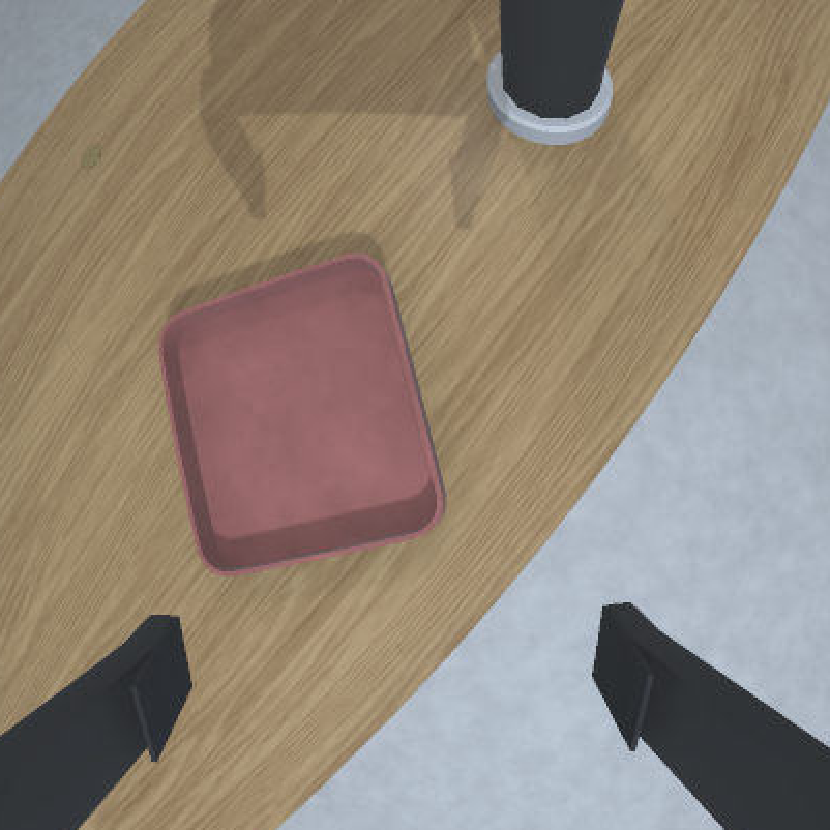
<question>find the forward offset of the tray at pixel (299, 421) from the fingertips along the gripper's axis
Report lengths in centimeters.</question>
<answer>25.5</answer>
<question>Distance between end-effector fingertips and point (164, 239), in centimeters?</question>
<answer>38.8</answer>
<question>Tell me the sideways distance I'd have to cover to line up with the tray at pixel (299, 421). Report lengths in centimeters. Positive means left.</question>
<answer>5.7</answer>
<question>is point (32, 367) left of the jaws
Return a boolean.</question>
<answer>true</answer>
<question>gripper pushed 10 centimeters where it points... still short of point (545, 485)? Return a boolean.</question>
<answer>true</answer>
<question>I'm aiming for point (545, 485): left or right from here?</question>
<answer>right</answer>
